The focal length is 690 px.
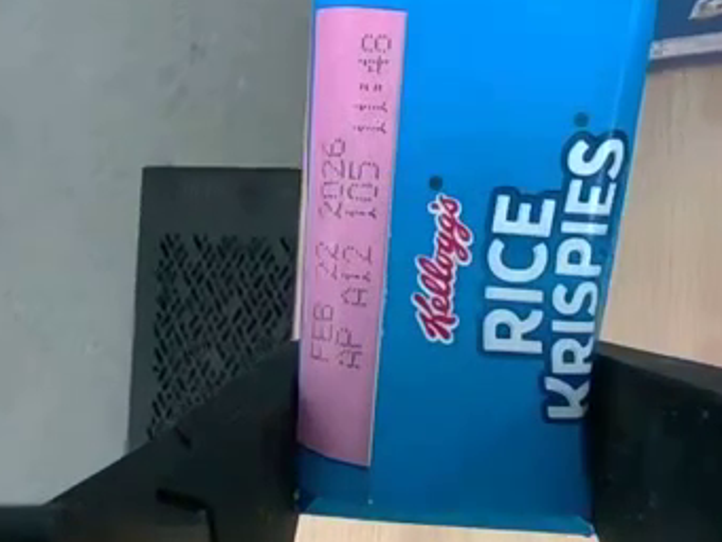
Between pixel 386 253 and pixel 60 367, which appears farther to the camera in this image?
pixel 60 367

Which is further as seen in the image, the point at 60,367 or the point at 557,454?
the point at 60,367

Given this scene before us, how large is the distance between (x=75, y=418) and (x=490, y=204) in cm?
138.6

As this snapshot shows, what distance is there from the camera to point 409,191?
0.277 ft

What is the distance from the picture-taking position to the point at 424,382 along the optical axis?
3.45 inches

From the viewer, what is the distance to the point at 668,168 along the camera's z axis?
1.105 ft

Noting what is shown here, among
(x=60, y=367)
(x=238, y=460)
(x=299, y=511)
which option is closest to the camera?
(x=238, y=460)

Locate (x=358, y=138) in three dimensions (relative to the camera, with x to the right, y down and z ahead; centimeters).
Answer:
(0.0, -1.6, 8.4)

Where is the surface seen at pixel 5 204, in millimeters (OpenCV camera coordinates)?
(-708, -133, 1357)

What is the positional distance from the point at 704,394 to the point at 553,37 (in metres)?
0.044

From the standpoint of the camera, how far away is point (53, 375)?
1.332 meters

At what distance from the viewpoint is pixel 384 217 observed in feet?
0.279

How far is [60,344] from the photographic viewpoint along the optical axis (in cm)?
132.6

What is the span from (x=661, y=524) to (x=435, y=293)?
3.6cm

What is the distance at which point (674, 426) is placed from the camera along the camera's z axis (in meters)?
0.072

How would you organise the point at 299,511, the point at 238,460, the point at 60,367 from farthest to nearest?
the point at 60,367 > the point at 299,511 > the point at 238,460

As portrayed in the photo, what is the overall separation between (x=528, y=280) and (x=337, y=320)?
0.024 meters

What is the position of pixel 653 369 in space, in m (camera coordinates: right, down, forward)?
(0.035, 0.012, 0.083)

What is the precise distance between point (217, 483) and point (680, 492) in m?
0.046

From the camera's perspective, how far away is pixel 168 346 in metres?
0.769

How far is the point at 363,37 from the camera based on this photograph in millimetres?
82

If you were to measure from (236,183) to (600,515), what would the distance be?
0.690m
